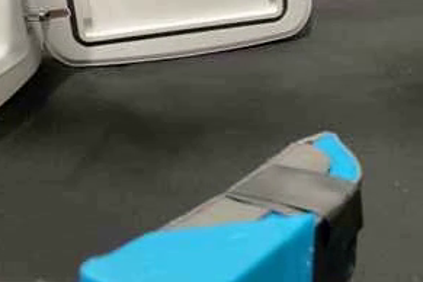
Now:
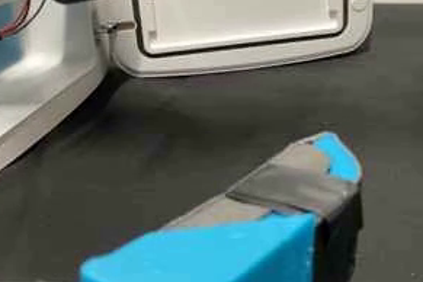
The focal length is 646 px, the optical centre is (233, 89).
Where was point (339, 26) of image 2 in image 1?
[279, 11]
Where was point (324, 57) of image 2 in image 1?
[266, 42]
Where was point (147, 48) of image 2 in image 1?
[82, 36]
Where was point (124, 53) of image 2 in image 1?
[58, 41]
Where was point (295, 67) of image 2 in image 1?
[237, 53]
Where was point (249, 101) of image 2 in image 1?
[189, 87]
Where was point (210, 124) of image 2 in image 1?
[149, 112]
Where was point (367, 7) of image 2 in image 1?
out of view
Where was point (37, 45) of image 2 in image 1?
out of view
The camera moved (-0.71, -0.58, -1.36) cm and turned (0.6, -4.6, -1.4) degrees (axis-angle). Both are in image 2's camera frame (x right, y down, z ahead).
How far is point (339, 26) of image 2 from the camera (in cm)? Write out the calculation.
Same point in image 1: (279, 11)
Lens distortion: small
Corrected for the turn = (279, 11) rotated by (-0.6, 4.6, 1.4) degrees = (333, 19)
Shift in y = 19 − 26 = -7 px, too small to triangulate
Depth ≈ 65.7 cm
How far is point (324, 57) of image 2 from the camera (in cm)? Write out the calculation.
Same point in image 1: (266, 42)
Lens distortion: small
Corrected for the turn = (266, 42) rotated by (-0.6, 4.6, 1.4) degrees = (319, 50)
Shift in y = 50 − 57 = -7 px, too small to triangulate
Depth ≈ 66.5 cm
